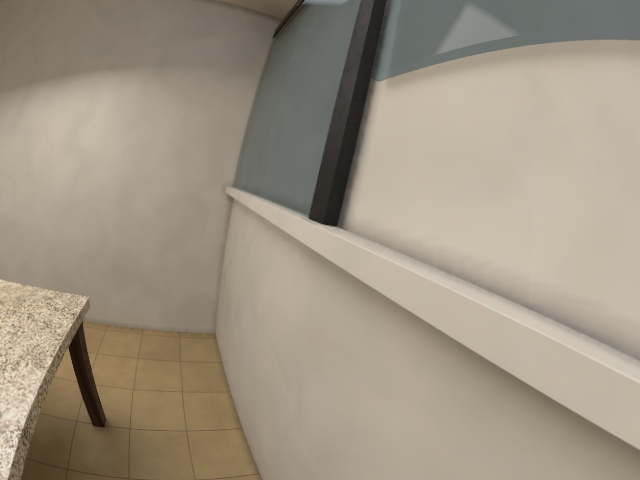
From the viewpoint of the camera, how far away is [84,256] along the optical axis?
1480 mm

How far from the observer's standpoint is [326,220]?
0.612m

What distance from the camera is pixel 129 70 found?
1.315m

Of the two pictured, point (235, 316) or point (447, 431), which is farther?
point (235, 316)

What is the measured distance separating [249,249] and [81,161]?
1.463m

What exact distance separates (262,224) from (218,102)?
3.832 feet

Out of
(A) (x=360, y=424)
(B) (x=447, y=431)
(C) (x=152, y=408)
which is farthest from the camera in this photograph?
(C) (x=152, y=408)

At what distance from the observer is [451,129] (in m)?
0.372

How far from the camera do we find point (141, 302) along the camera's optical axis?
176.9 centimetres

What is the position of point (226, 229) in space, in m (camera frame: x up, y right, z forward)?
(0.080, -0.710, 1.968)

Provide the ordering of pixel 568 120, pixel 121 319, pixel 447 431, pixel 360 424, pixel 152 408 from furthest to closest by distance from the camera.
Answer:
pixel 121 319 → pixel 152 408 → pixel 360 424 → pixel 447 431 → pixel 568 120

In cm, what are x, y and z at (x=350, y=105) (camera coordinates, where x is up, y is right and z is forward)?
(30.9, 7.0, 56.6)

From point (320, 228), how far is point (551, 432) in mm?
519

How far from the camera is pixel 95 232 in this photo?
1.494 metres

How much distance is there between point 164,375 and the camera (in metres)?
1.422

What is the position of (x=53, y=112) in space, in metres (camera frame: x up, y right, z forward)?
(0.920, -1.923, 1.102)

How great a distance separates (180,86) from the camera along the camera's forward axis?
60.36 inches

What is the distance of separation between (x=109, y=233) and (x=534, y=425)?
226.0 cm

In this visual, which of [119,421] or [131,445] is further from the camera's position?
[119,421]

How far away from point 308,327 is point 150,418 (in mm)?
1215

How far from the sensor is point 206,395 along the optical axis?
139.3 centimetres

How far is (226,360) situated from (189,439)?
65.9 cm

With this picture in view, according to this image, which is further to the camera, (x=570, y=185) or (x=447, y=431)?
(x=447, y=431)
